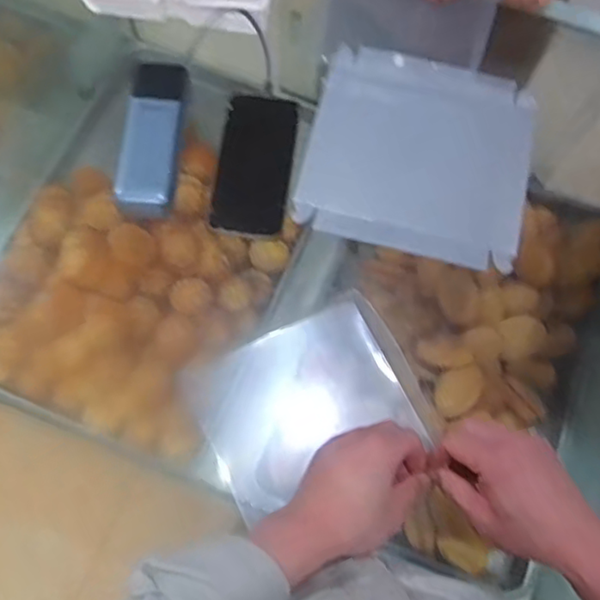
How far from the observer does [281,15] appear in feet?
3.020

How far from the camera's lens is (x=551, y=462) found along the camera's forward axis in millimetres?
491

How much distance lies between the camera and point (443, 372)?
83.6cm

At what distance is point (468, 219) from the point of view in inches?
25.37

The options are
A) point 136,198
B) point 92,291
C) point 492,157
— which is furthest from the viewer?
point 92,291

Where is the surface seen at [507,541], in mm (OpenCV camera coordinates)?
(155, 180, 472)

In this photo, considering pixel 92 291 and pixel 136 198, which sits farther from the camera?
pixel 92 291

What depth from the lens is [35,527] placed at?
1.465 meters

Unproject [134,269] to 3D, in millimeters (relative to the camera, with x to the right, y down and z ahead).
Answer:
(-215, -40, 823)

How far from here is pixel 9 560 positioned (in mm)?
1445

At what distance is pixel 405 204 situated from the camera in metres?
0.662

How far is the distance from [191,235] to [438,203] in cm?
33.2

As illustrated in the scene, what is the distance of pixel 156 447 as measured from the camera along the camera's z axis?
84.5 cm

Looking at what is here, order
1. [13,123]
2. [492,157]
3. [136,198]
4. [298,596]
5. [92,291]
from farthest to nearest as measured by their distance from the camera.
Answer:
[13,123]
[92,291]
[492,157]
[136,198]
[298,596]

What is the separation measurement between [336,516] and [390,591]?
63 millimetres

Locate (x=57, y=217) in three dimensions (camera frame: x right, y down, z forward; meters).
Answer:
(-0.332, -0.112, 0.864)

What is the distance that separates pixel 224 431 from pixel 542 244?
51.8 cm

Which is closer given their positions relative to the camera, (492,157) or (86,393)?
(492,157)

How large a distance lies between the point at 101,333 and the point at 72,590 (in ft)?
3.061

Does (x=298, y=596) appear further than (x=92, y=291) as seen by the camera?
No

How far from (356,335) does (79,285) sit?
14.67 inches

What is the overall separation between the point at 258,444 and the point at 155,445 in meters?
0.142

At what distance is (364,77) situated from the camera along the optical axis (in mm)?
684
